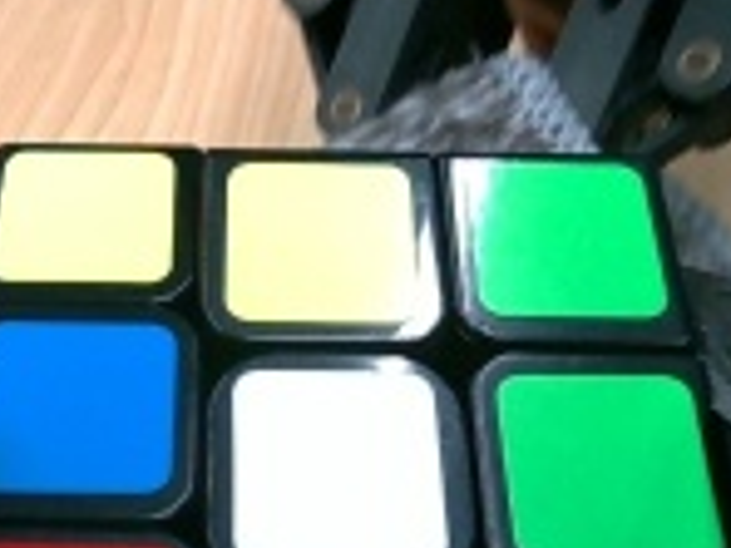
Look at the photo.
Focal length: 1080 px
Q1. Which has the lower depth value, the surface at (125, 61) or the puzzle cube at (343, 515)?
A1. The puzzle cube at (343, 515)

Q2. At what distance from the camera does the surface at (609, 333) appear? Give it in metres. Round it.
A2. 0.09 metres

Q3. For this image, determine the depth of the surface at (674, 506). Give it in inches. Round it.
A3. 3 inches

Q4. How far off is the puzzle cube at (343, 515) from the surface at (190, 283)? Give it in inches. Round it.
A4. 1 inch

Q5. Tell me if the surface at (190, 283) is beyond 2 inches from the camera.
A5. Yes

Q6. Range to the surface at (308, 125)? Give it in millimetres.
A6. 332 millimetres

